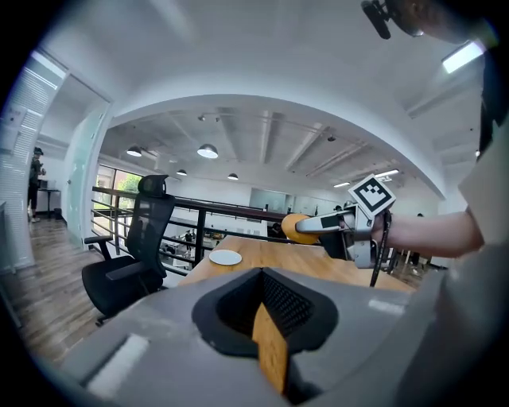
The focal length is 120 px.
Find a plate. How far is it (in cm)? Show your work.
Pixel: (225, 257)
Opposite edges: (209, 257), (241, 257)
Size in pixels = 241 - 209 = 32 px
Actual size ~ 15.0 cm
Depth = focal length * actual size / size in pixels = 120 * 15.0 / 32 = 56.2 cm
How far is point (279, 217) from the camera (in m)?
1.015
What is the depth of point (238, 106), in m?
1.152
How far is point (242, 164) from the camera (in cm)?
632.4
